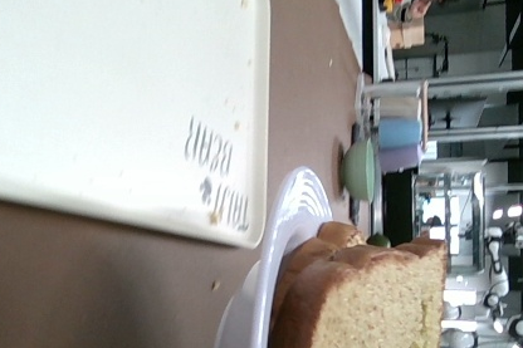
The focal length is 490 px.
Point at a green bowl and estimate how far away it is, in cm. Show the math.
Pixel: (360, 160)
Opposite edges: (358, 141), (358, 199)
Size in the image = 199 − 141 = 58 px
Physical size ≈ 12.0 cm
Distance = focal length × physical size ÷ size in the image = 490 × 12.0 ÷ 58 = 101.4 cm
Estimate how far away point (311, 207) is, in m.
0.232
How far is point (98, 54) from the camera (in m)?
0.241
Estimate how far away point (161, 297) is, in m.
0.299
